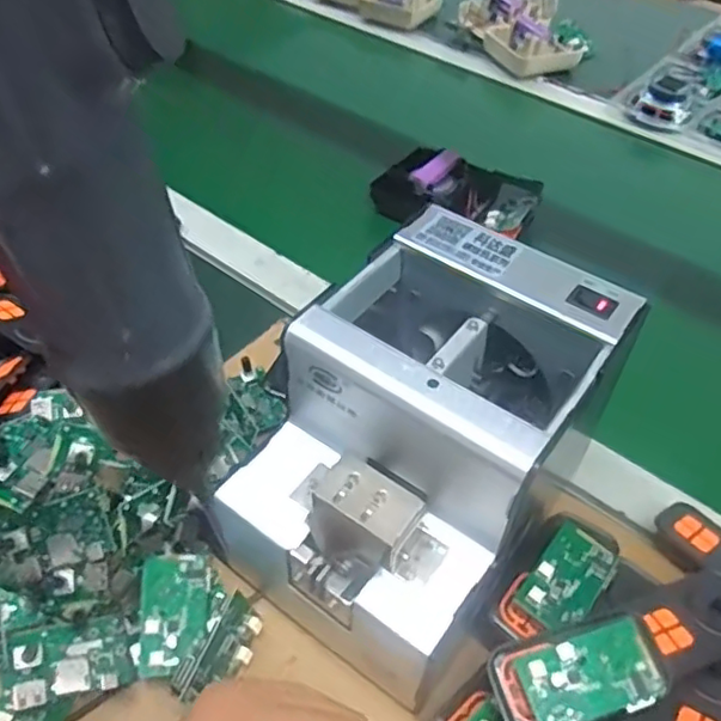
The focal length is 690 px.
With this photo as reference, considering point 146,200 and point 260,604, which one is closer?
point 146,200

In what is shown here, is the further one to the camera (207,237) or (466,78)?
(466,78)

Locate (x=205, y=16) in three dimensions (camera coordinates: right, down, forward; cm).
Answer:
(-25.0, -55.5, 111.6)

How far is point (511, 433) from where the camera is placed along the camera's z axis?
0.270m

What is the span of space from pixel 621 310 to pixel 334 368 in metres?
0.134

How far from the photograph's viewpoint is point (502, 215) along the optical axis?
587mm

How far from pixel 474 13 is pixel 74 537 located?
2.674 ft

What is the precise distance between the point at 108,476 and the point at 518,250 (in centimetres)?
23.5

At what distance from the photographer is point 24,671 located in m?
0.312

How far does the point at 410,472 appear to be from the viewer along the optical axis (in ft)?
1.083

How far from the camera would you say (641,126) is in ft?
2.453

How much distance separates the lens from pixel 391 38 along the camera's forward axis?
902 mm

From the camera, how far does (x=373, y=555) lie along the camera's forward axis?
295 millimetres

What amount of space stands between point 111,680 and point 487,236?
0.280 meters

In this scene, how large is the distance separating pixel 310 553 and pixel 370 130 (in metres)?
1.080

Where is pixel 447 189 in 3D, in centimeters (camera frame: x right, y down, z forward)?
(7.7, -15.0, 60.6)

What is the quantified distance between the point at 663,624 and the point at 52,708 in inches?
11.19

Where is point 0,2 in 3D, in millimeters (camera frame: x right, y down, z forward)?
(-43, -43, 84)

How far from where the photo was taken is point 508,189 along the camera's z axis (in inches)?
24.70

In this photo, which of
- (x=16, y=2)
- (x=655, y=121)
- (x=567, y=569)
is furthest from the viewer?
(x=655, y=121)

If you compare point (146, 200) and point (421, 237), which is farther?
point (421, 237)

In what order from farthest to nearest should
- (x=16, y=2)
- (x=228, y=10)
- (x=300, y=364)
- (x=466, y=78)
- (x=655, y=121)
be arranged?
(x=228, y=10), (x=466, y=78), (x=655, y=121), (x=300, y=364), (x=16, y=2)

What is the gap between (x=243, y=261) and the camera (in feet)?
1.853
